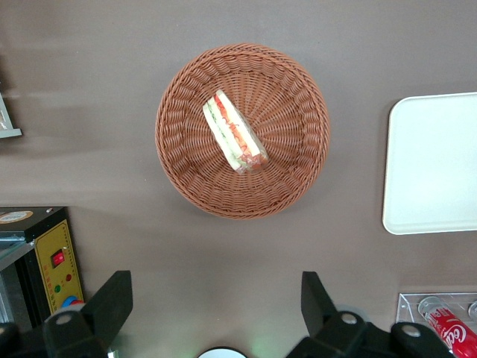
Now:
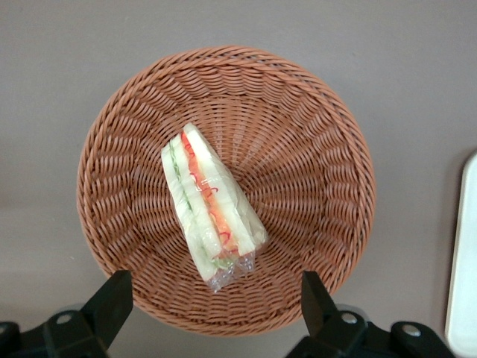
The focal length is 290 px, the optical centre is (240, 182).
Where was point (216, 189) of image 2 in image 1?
[238, 125]
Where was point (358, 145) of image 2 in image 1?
[318, 99]
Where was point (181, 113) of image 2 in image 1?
[213, 84]
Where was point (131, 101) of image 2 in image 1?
[186, 77]
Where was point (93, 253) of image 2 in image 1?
[165, 170]
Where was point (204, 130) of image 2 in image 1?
[228, 93]
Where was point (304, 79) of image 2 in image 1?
[286, 61]
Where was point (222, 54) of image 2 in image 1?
[238, 48]
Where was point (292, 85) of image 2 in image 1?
[279, 65]
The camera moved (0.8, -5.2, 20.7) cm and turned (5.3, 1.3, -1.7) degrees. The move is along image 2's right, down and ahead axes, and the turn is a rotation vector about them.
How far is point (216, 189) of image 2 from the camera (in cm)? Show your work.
In image 1: (238, 125)
Lens distortion: small
Corrected for the turn = (238, 125) rotated by (-5.3, -1.3, 1.7) degrees = (233, 152)
Shift in y = 152 − 189 = -37 px
Pixels from centre = 152 − 182 = -30 px
Depth = (focal length × move down − pixels from centre × move ahead) ÷ shift = (290 × (-5.2) − (-30) × 20.7) ÷ (-37) = (-1508 − (-621)) ÷ (-37) = -887 ÷ (-37) = 24.0 cm
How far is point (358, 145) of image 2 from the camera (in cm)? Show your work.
In image 1: (318, 99)
Lens distortion: small
Corrected for the turn = (318, 99) rotated by (-5.3, -1.3, 1.7) degrees = (311, 130)
Shift in x = 311 − 358 = -47 px
Pixels from centre = 311 − 240 = 71 px
Depth = (focal length × move right − pixels from centre × move ahead) ÷ shift = (290 × 0.8 − 71 × 20.7) ÷ (-47) = (232 − 1469.7) ÷ (-47) = -1237.7 ÷ (-47) = 26.3 cm
